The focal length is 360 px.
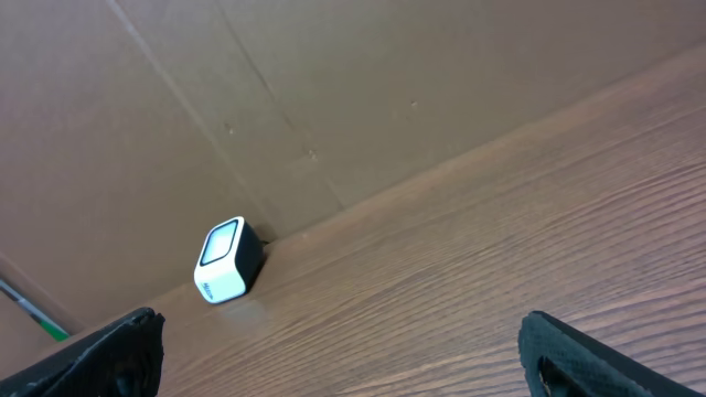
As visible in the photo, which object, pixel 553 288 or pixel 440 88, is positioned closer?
pixel 553 288

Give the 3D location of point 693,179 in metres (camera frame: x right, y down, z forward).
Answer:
(0.311, -0.016, 0.321)

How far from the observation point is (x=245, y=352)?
44.8 centimetres

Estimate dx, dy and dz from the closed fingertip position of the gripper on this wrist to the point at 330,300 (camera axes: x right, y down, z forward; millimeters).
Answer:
(-24, 95, 354)

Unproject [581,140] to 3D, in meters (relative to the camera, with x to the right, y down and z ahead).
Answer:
(0.300, -0.073, 0.459)

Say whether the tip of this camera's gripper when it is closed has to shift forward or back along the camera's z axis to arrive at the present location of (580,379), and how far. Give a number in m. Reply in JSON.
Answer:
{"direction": "back", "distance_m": 0.021}

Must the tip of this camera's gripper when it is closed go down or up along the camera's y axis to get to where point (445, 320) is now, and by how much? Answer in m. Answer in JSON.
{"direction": "down", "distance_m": 0.079}

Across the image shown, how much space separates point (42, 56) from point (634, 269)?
0.839 m

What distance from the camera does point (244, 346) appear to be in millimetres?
458

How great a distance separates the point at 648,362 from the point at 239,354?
1.341 feet

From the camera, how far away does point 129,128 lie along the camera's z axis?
628 mm

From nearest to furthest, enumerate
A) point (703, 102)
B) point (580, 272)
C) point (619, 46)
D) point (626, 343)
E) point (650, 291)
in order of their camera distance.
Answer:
point (626, 343) < point (650, 291) < point (580, 272) < point (703, 102) < point (619, 46)

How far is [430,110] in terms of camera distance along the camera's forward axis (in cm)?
57.7

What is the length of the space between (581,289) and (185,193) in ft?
2.116

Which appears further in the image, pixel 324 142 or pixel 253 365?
pixel 324 142

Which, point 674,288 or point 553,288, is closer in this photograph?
point 674,288

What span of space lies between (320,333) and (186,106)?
43.8cm

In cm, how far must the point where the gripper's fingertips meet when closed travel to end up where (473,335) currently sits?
24.6

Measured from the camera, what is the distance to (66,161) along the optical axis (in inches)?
26.46

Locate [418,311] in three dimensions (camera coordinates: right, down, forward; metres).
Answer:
(0.069, 0.114, 0.357)

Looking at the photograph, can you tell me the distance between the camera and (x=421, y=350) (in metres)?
0.316

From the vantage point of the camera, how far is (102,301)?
0.849 metres

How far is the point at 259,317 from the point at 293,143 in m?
0.288

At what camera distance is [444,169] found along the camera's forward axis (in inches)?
23.23

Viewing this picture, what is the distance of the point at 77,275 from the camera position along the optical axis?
32.08 inches

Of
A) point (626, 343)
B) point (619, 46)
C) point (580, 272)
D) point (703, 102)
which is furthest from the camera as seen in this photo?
point (619, 46)

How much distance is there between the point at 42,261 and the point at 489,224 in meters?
0.953
